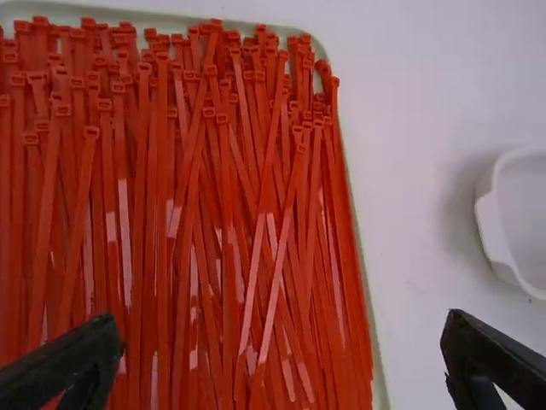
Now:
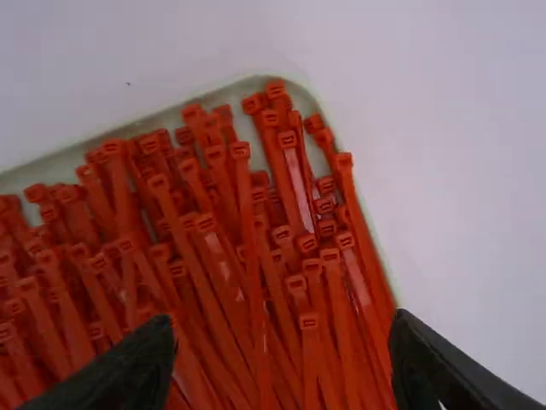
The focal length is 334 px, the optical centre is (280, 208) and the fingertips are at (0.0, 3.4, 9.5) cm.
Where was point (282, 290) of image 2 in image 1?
[289, 132]
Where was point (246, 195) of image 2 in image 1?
[281, 77]
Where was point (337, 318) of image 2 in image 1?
[315, 156]
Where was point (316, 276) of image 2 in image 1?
[309, 131]
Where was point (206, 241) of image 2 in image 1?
[255, 88]
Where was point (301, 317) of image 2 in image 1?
[297, 146]
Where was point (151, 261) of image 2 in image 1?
[219, 87]
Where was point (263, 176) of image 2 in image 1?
[289, 77]
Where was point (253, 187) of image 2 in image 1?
[284, 78]
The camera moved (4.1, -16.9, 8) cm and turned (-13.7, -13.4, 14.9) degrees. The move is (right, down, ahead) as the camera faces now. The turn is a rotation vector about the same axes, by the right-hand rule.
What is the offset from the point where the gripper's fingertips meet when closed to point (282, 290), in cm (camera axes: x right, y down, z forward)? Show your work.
Same point in image 1: (289, 132)
Lens distortion: small
Without the rotation = (289, 132) rotated by (13.7, 13.4, -14.9) degrees = (339, 28)
Shift in y = 28 − 290 = -262 px
Pixels from centre = 28 − 208 = -180 px
Depth = (focal length × move down − pixels from centre × move ahead) ÷ shift = (334 × (-16.9) − (-180) × 8) ÷ (-262) = (-5644.6 − (-1440)) ÷ (-262) = -4204.6 ÷ (-262) = 16.0 cm
Right of the camera = (x − centre x) × depth ÷ focal length = (282 − 280) × 16.0 ÷ 334 = 0.1 cm
Down from the camera = (y − centre y) × depth ÷ focal length = (290 − 208) × 16.0 ÷ 334 = 3.9 cm
From the fingertips = (right, down, depth) − fingertips = (0.1, 3.9, 16.0) − (0.0, 3.4, 9.5) = (0.1, 0.5, 6.5) cm
Between the fingers? no
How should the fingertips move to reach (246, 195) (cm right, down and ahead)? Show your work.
Same point in image 1: (281, 77)
Lens distortion: small
Without the rotation = (281, 77) rotated by (13.7, 13.4, -14.9) degrees = (315, -36)
Shift in y = -36 − 195 = -231 px
Pixels from centre = -36 − 208 = -244 px
Depth = (focal length × move down − pixels from centre × move ahead) ÷ shift = (334 × (-16.9) − (-244) × 8) ÷ (-231) = (-5644.6 − (-1952)) ÷ (-231) = -3692.6 ÷ (-231) = 16.0 cm
Right of the camera = (x − centre x) × depth ÷ focal length = (246 − 280) × 16.0 ÷ 334 = -1.6 cm
Down from the camera = (y − centre y) × depth ÷ focal length = (195 − 208) × 16.0 ÷ 334 = -0.6 cm
From the fingertips = (right, down, depth) − fingertips = (-1.6, -0.6, 16.0) − (0.0, 3.4, 9.5) = (-1.6, -4.0, 6.5) cm
Between the fingers? no
